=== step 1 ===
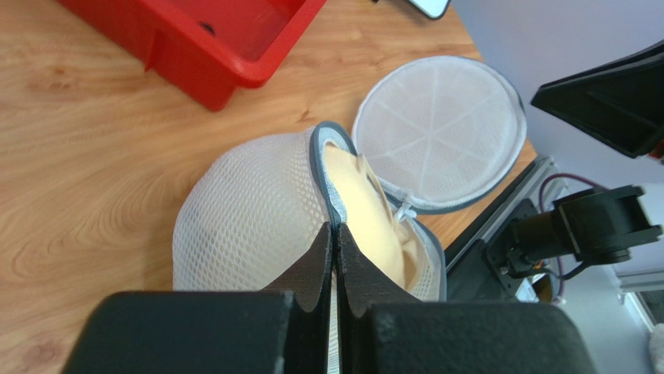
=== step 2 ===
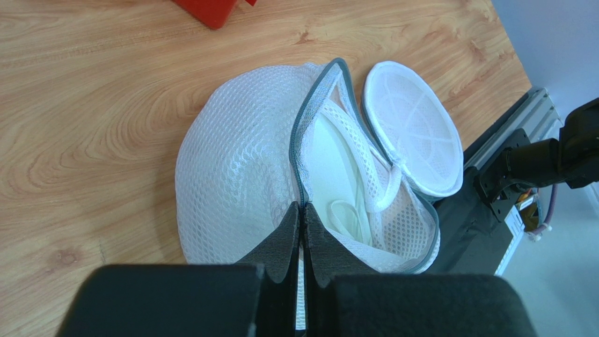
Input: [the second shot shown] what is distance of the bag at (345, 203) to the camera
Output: 0.232 m
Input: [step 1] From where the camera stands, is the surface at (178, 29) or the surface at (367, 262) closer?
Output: the surface at (367, 262)
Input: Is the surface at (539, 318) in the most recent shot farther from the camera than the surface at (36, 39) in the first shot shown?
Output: yep
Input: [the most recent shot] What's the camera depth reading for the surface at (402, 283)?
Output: 0.033 m
